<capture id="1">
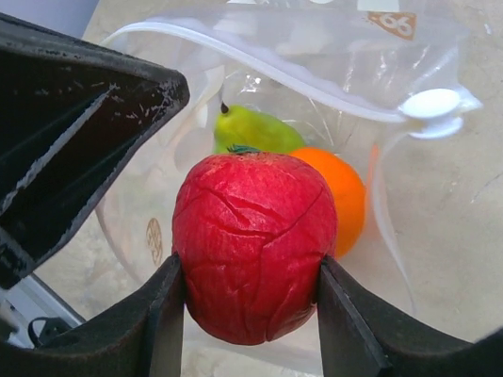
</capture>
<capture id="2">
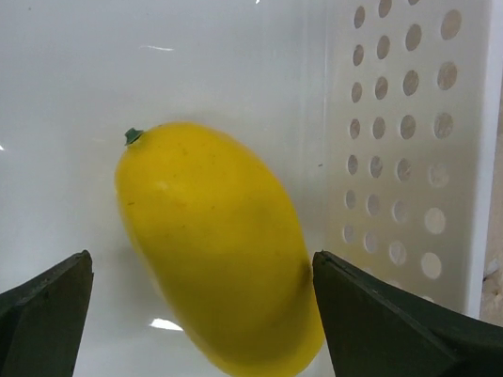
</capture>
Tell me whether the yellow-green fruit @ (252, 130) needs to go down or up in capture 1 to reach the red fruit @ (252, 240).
Down.
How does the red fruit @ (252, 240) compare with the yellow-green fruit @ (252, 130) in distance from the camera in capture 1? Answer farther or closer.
Closer.
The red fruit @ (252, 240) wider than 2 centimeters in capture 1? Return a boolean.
True
